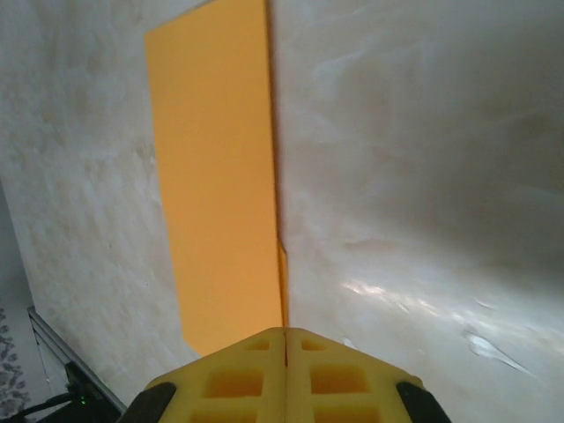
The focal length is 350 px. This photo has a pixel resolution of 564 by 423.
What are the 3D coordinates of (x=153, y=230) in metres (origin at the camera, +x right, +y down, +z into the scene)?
(-0.087, 0.010, 0.236)

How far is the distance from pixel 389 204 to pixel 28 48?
0.363 meters

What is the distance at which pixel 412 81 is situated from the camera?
0.339ft

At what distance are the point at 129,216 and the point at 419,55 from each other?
22.3cm

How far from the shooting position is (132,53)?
0.661ft

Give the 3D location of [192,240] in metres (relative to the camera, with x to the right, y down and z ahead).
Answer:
(-0.053, 0.015, 0.204)

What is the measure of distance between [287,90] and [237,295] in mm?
109

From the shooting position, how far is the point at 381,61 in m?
0.108

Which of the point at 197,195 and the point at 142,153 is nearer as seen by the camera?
the point at 197,195

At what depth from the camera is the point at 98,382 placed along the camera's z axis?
422mm

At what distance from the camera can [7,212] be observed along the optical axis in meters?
0.583

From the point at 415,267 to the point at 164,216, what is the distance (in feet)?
0.523

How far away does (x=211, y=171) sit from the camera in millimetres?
177

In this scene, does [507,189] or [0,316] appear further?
[0,316]

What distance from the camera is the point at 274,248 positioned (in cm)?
16.0

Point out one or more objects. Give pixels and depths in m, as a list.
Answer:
- paper (216,176): 0.176 m

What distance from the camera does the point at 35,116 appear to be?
0.347 metres

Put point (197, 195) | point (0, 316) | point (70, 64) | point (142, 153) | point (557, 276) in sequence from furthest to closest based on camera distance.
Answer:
point (0, 316), point (70, 64), point (142, 153), point (197, 195), point (557, 276)
